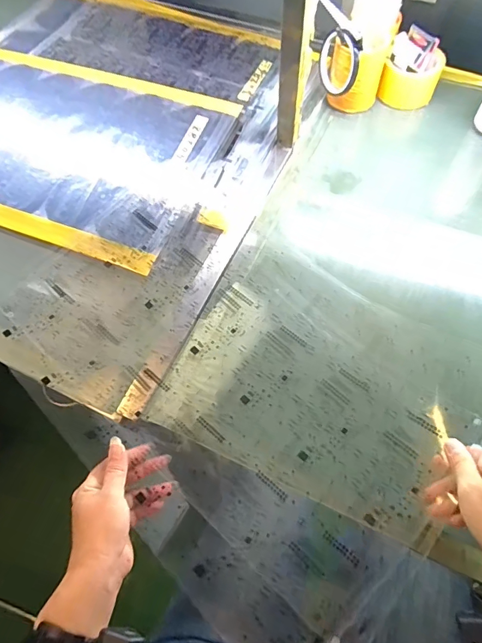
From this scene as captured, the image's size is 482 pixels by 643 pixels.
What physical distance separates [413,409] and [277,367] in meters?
0.16

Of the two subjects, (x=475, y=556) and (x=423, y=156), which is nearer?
(x=475, y=556)

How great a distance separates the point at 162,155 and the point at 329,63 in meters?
0.31

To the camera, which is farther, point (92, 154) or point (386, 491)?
point (92, 154)

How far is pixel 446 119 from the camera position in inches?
26.92

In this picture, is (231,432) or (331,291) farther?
(331,291)

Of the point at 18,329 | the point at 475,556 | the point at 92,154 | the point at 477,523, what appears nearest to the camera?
the point at 477,523

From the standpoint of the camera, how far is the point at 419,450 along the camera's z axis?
1.429ft

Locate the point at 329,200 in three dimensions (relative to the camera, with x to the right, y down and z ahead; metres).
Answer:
(0.136, -0.185, 0.629)

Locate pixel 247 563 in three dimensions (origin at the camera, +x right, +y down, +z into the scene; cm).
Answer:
(0.6, 24.4, 41.4)

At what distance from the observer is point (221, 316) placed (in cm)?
54.0

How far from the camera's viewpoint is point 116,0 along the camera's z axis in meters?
0.86

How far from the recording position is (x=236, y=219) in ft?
1.98

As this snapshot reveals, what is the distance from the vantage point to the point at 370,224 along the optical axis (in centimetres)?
61.0

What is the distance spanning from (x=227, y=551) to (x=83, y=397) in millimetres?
232

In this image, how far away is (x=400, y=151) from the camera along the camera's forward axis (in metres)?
0.68

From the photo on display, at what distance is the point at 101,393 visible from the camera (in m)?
0.49

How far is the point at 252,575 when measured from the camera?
409mm

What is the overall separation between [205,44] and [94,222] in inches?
17.31

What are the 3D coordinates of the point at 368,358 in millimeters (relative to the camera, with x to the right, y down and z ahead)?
(156, 45, 502)

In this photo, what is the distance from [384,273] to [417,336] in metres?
0.12

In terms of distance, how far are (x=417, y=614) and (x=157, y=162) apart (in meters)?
0.70

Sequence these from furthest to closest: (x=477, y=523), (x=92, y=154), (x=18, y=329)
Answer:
(x=92, y=154) > (x=18, y=329) > (x=477, y=523)
